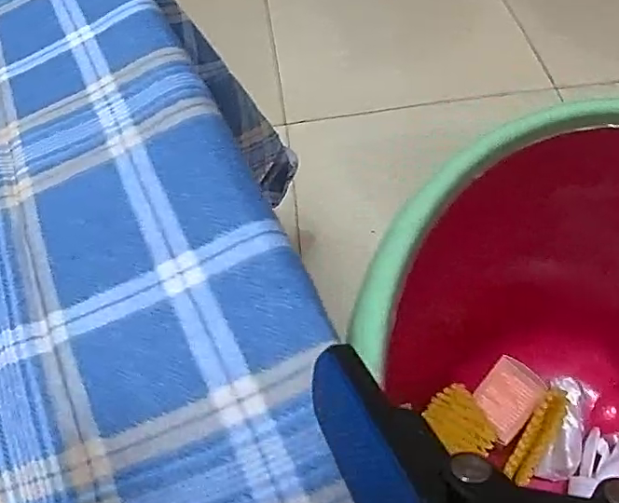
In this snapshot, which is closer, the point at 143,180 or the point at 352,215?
the point at 143,180

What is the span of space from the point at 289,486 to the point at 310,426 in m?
0.018

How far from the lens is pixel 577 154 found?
25.0cm

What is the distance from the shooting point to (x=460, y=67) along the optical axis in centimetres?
99.1

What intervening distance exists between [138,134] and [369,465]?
16.5 centimetres

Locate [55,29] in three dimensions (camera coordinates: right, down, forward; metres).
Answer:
(-0.128, -0.117, 0.261)

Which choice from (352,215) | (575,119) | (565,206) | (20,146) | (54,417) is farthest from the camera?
(352,215)

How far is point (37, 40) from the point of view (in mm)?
257

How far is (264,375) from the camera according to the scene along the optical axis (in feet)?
0.528

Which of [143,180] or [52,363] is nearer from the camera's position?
[52,363]

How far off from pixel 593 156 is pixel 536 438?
0.611 ft

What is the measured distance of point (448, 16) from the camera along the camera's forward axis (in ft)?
3.487

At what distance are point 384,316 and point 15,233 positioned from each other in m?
0.139

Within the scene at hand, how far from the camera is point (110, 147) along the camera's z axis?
21.1 cm

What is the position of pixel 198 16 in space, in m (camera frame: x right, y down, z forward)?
(-0.219, -0.500, 1.129)

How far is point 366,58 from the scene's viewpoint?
102.1cm

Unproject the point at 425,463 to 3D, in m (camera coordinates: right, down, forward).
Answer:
(0.020, 0.033, 0.084)

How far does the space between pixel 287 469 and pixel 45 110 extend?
0.601 ft

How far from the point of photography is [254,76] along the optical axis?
1.022 metres

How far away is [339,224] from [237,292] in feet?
2.233

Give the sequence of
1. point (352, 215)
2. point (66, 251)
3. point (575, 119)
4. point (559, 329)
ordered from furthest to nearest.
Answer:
1. point (352, 215)
2. point (559, 329)
3. point (575, 119)
4. point (66, 251)

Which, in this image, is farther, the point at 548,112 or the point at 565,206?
the point at 565,206

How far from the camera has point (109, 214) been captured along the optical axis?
0.195 m
